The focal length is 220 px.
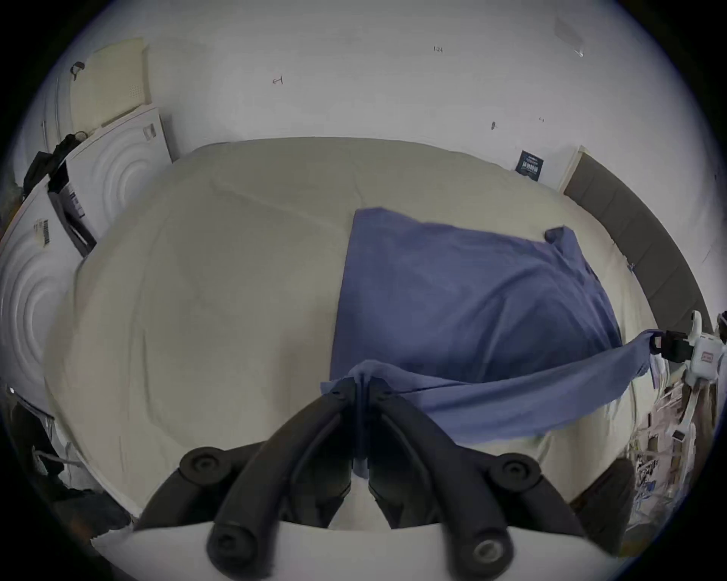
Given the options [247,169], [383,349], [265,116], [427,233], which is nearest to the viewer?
[383,349]

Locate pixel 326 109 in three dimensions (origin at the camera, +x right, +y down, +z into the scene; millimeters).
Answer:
(-159, -768, 687)

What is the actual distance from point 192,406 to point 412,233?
376 millimetres

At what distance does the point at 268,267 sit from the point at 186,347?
5.94 inches

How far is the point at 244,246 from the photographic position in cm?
29.1

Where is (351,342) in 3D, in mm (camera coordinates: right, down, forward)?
(-12, 54, 219)

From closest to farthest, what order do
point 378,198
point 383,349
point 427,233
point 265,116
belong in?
point 383,349 < point 427,233 < point 378,198 < point 265,116

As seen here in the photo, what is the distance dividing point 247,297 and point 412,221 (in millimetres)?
283

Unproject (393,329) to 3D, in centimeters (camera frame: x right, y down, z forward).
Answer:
(3.3, 4.1, 23.1)

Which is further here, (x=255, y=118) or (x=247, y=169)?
(x=255, y=118)

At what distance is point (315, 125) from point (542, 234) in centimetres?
94.2

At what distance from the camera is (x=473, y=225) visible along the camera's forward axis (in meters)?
0.383

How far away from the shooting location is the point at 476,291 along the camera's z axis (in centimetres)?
26.6

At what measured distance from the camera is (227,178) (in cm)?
43.9

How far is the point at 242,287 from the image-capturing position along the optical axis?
24.8 centimetres

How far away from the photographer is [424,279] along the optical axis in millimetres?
276

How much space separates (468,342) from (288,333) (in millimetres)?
204

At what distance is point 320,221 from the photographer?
1.103ft

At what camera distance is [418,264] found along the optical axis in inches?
11.45

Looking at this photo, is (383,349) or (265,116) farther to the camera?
(265,116)

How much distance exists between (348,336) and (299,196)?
0.999ft

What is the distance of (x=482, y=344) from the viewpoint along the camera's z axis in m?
0.226

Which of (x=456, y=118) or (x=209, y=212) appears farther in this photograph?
(x=456, y=118)
